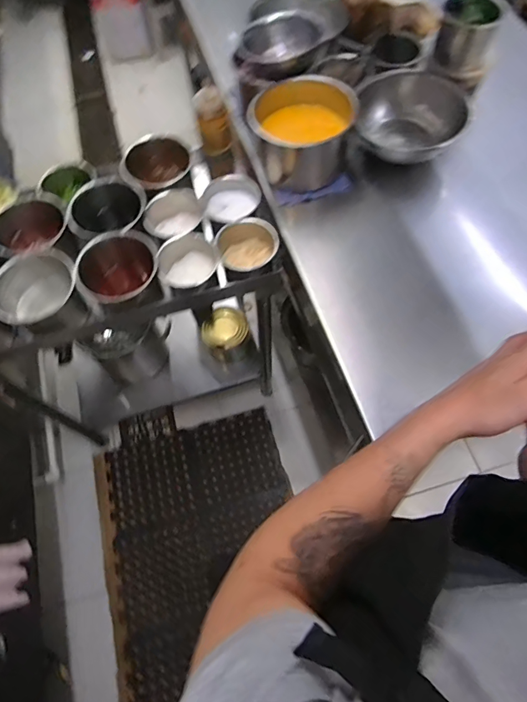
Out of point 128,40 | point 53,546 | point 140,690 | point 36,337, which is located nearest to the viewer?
point 36,337

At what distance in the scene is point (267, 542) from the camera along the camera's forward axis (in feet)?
1.145

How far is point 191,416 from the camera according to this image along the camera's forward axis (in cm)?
148.6

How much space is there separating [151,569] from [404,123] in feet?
4.509

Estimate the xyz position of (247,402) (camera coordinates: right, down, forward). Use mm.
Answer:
(-60, 187, 1501)

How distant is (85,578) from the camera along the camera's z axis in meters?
1.272

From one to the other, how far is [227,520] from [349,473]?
106.4cm

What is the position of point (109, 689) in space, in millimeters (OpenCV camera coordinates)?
(-432, 950, 1155)

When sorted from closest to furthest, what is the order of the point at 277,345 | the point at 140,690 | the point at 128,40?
1. the point at 140,690
2. the point at 277,345
3. the point at 128,40

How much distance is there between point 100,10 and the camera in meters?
2.019

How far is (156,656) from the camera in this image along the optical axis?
1.154 metres

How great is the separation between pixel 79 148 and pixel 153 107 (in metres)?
0.452

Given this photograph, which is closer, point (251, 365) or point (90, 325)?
point (90, 325)

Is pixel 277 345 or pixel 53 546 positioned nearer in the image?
pixel 53 546

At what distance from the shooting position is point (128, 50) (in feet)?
6.857

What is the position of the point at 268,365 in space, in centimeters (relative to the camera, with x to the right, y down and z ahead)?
(1.6, 4.5, 126.3)

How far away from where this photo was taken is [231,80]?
3.186ft

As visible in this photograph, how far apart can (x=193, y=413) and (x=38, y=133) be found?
1.489m

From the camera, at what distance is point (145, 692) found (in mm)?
1107

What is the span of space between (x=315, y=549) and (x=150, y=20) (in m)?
2.622

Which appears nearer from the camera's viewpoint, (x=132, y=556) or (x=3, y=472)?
(x=3, y=472)

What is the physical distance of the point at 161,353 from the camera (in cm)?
136.1

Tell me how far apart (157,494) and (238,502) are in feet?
0.893
